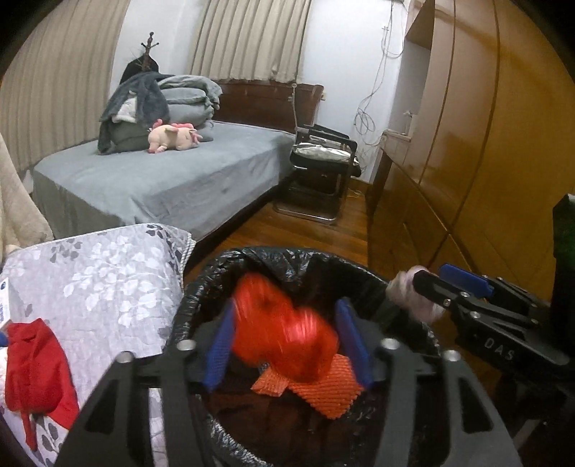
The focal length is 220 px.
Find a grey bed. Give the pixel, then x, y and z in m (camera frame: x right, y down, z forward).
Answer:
[161,180], at (-0.435, -0.223, 0.652)

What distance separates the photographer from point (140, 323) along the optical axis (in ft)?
0.671

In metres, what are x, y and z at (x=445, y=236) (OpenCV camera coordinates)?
(0.406, -0.020, 0.459)

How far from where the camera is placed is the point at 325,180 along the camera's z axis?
1.966 meters

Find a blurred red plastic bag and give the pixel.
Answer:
(283, 341)

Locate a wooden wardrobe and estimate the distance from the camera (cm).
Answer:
(467,161), 38.6 cm

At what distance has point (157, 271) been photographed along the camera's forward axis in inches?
11.04

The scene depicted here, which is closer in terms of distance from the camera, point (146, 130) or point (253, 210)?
point (146, 130)

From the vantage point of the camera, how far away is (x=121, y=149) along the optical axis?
1008 mm

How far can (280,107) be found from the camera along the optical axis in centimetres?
199.5

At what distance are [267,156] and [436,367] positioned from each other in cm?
146.2

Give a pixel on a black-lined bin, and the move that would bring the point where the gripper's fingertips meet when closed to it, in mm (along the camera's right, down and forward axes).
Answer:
[215, 273], offset (-87, 1, 129)

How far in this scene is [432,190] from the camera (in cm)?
59.2

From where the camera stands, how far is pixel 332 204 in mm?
1802

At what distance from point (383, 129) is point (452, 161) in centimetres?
176.3

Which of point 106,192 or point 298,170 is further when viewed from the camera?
point 298,170

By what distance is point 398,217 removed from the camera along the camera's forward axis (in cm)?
92.2

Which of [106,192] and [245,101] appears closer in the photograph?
[106,192]

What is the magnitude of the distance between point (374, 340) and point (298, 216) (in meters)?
1.516

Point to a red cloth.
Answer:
(32,366)

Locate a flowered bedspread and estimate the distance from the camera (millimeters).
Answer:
(107,280), 239 millimeters

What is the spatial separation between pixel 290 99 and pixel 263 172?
52.4 centimetres

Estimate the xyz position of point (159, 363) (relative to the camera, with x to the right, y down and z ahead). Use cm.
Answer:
(-4.5, 4.2, 6.1)
